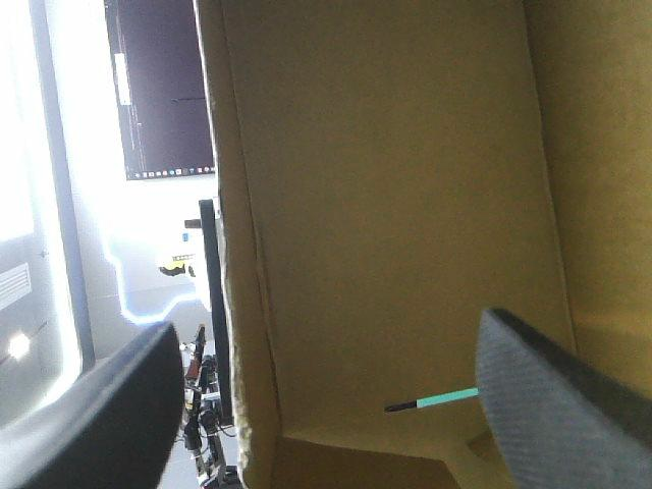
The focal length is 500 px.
Who's farther from the camera here, the point at (76, 435) or the point at (152, 403)?
The point at (152, 403).
Estimate, in the real 3D scene, the distance from the point at (76, 435) to the point at (116, 335). No need to be exact. Don't use digits.
Five hundred forty-nine centimetres.
How much is the distance from the point at (172, 63) to the point at (505, 406)? No need to be exact. Don't use digits.
Five hundred twenty centimetres.
Work out how far the point at (172, 63) is from the camera's viewpoint. No need to be exact. Don't use digits.
Four hundred eighty-five centimetres.
Relative to the camera, is the point at (25, 259) nearer than the point at (116, 335)? Answer yes or no.
Yes.
the camera and the point at (505, 406) less than 17 centimetres apart? Answer yes or no.
Yes.
Find the depth of the point at (187, 211). No need to be exact. Don't use digits.
Five hundred four centimetres.
